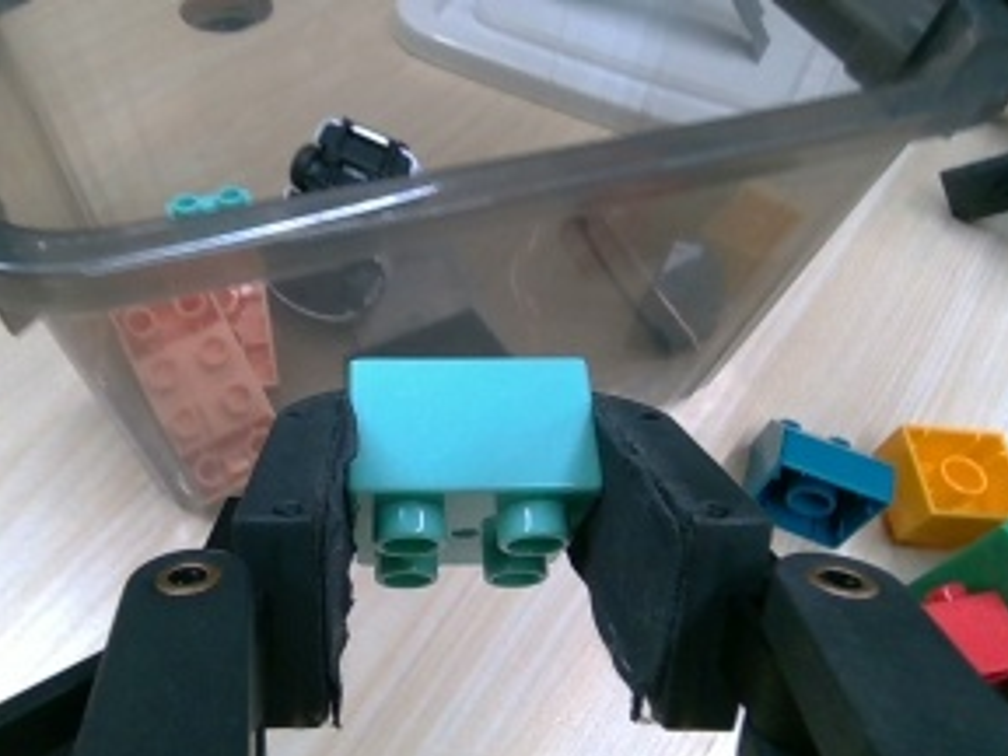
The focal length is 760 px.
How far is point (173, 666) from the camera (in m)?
0.060
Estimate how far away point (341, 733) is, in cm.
20.3
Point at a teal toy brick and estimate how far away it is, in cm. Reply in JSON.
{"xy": [477, 481], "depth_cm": 9.5}
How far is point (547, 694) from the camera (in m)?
0.210
